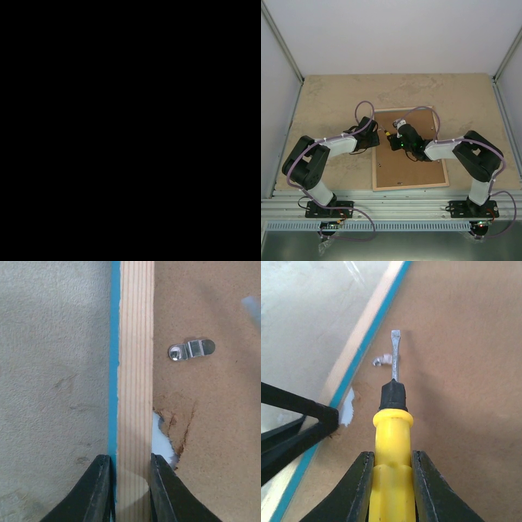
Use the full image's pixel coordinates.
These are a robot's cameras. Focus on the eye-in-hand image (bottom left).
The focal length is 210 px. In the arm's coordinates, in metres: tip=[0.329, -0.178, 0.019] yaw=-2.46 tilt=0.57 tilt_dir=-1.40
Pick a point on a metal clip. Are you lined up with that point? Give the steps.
Metal clip: at (191, 350)
Going straight down, the gripper lands at: (130, 467)
Offset right in the image ≈ 0.029 m
Offset up in the image ≈ 0.053 m
Image right, in the arm's axes = (cos(yaw), sin(yaw)) = (cos(-2.46), sin(-2.46)) = (-0.777, -0.630)
Image up, in the arm's axes = (-sin(yaw), cos(yaw)) = (0.630, -0.777)
Move = offset right × image right + offset up × image up = 0.029 × (-0.777, -0.630) + 0.053 × (0.630, -0.777) = (0.011, -0.059) m
Goal = tip + move = (0.329, -0.178) + (0.011, -0.059) = (0.340, -0.237) m
Distance to move = √(0.011² + (-0.059)²) = 0.060 m
Lined up (within 0.02 m)? 0.060 ≥ 0.02, so no
